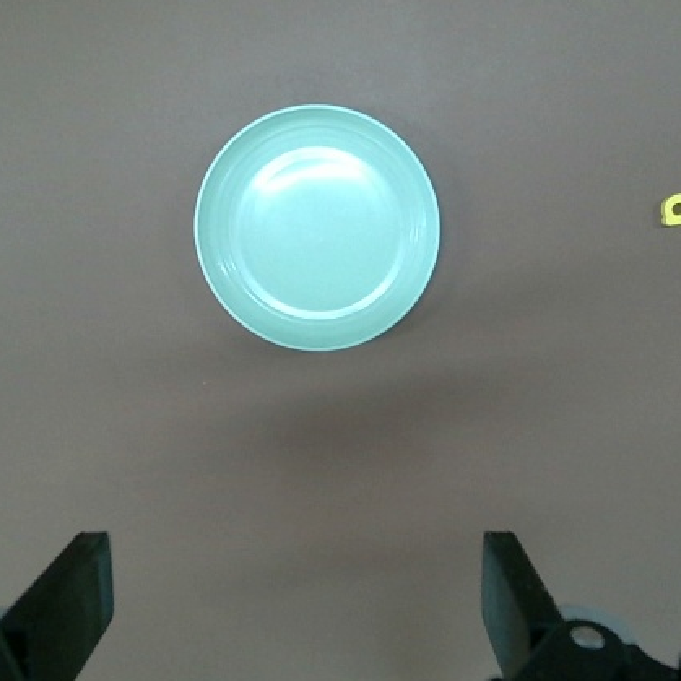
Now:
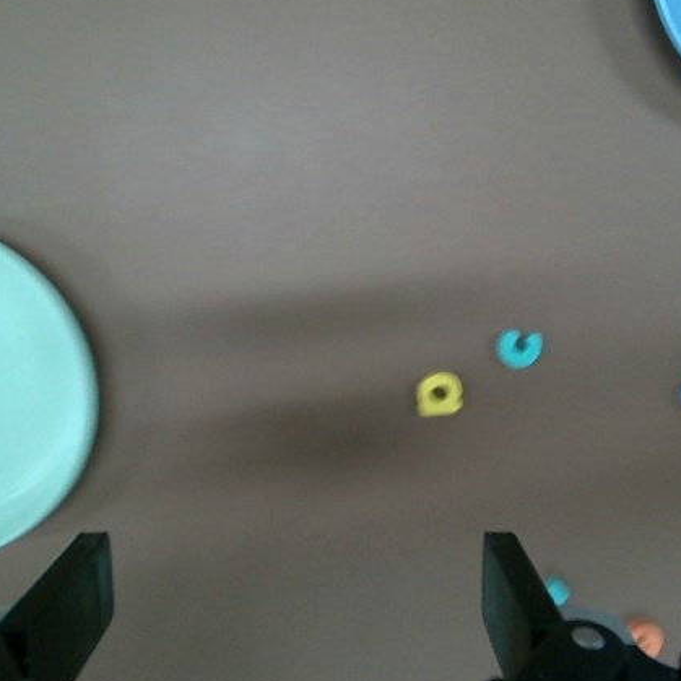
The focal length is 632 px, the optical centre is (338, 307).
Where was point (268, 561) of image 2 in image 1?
[550, 348]
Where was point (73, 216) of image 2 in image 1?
[405, 98]
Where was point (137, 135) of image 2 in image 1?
[449, 33]
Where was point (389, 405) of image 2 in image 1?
[640, 220]
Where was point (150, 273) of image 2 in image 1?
[460, 135]
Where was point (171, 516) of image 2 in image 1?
[479, 316]
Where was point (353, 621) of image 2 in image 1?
[615, 393]
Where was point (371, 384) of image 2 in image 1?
[624, 206]
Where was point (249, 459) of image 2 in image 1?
[535, 270]
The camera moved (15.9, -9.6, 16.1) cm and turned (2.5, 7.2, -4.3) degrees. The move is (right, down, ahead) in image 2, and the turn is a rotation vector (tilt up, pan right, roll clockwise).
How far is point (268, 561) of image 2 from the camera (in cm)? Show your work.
Same point in image 1: (550, 348)
Lens distortion: small
With the camera's turn undone = (550, 348) rotated by (-2.5, -7.2, 4.3) degrees = (461, 386)
Parallax in x = 461 - 268 = 193 px
Pixels from centre = 461 - 338 = 123 px
Depth = (focal length * move right - pixels from centre * move ahead) / parallax = (632 * 15.9 - 123 * 16.1) / 193 = (10048.8 - 1980.3) / 193 = 8068.5 / 193 = 41.8 cm
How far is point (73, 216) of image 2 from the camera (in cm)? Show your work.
Same point in image 1: (405, 98)
Lens distortion: small
With the camera's turn undone = (405, 98) rotated by (-2.5, -7.2, 4.3) degrees = (339, 132)
Parallax in x = 339 - 73 = 266 px
Pixels from centre = 339 - 338 = 1 px
Depth = (focal length * move right - pixels from centre * move ahead) / parallax = (632 * 15.9 - 1 * 16.1) / 266 = (10048.8 - 16.1) / 266 = 10032.7 / 266 = 37.7 cm
